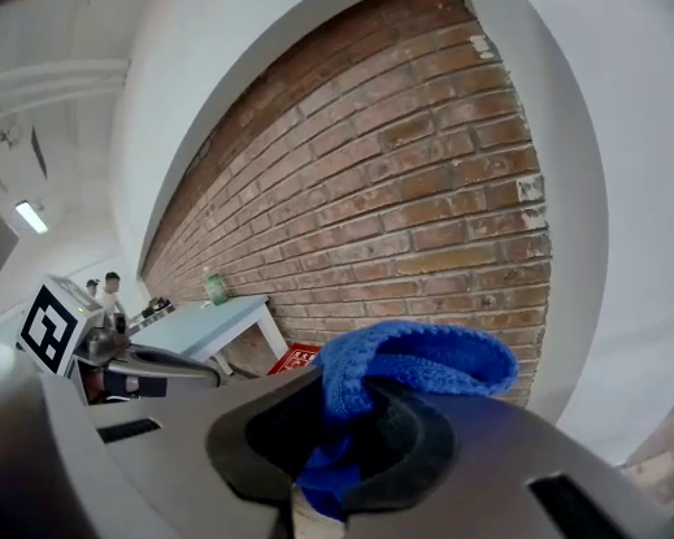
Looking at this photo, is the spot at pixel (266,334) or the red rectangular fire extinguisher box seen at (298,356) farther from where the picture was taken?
the spot at pixel (266,334)
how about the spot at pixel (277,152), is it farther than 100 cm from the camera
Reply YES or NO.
NO
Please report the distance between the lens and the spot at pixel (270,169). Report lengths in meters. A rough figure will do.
0.56 m
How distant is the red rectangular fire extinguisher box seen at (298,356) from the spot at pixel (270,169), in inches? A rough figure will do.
26 in
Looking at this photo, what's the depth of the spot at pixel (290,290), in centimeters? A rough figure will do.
73 cm
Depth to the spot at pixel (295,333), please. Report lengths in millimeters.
831 mm
